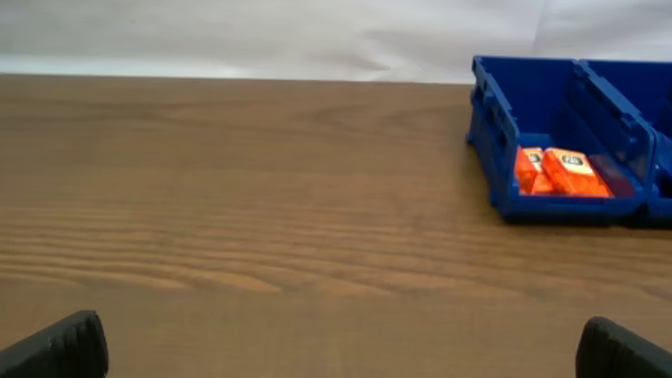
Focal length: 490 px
The distance from the camera to the spot at pixel column 464, row 67 comes out to 23.0 in.
Along the camera's viewing axis, the spot at pixel column 80, row 213 is 15.0 in out.
Of the spot at pixel column 76, row 234 and the spot at pixel column 437, row 178, the camera is farther from the spot at pixel column 437, row 178.
The distance from the camera to the spot at pixel column 475, row 109 exceeds that to the spot at pixel column 82, row 336 by 13.9 in.
The distance between the lens and the spot at pixel column 101, row 77 is 23.4 in.
